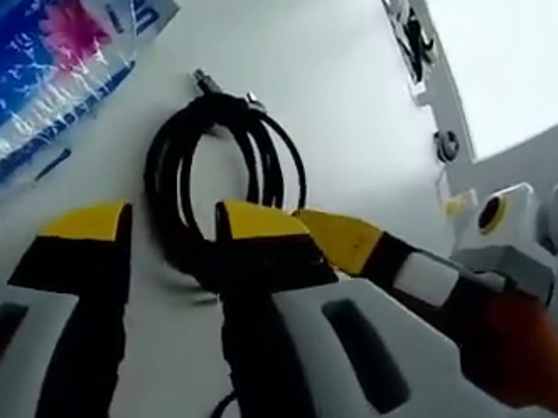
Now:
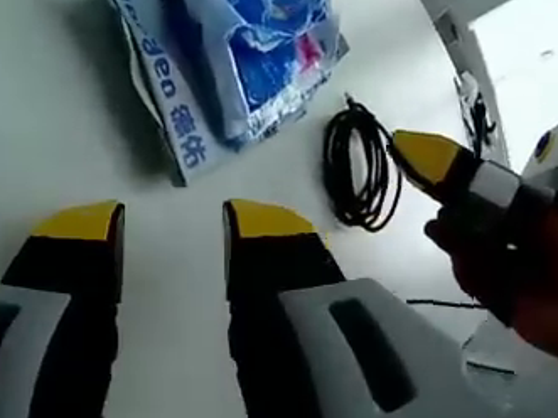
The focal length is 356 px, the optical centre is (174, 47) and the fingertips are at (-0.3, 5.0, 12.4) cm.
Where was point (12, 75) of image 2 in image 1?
out of view
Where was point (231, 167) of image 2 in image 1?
out of view
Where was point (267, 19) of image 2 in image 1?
out of view
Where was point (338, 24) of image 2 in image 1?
out of view
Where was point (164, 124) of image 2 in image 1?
out of view
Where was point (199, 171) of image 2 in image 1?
out of view
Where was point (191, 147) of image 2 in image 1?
out of view
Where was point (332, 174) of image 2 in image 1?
[164, 211]
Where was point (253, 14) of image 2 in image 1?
out of view
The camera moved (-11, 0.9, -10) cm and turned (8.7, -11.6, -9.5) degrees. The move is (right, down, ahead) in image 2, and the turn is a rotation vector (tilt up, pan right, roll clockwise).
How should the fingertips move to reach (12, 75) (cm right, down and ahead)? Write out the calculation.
In image 1: out of view, so can't triangulate
Estimated depth ≈ 13.4 cm
Right of the camera ≈ -6.6 cm
Down from the camera ≈ 1.1 cm
From the fingertips = (right, down, depth) − fingertips = (-6.6, 1.1, 13.4) − (-0.3, 5.0, 12.4) = (-6.3, -3.9, 1.0) cm
Would the fingertips close on that exact spot? no
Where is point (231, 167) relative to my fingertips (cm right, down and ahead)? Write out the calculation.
In image 1: out of view, so can't triangulate
Estimated depth ≈ 18.6 cm
Right of the camera ≈ 3.2 cm
Down from the camera ≈ 6.6 cm
From the fingertips = (right, down, depth) − fingertips = (3.2, 6.6, 18.6) − (-0.3, 5.0, 12.4) = (3.5, 1.6, 6.2) cm
Would the fingertips close on that exact spot? no
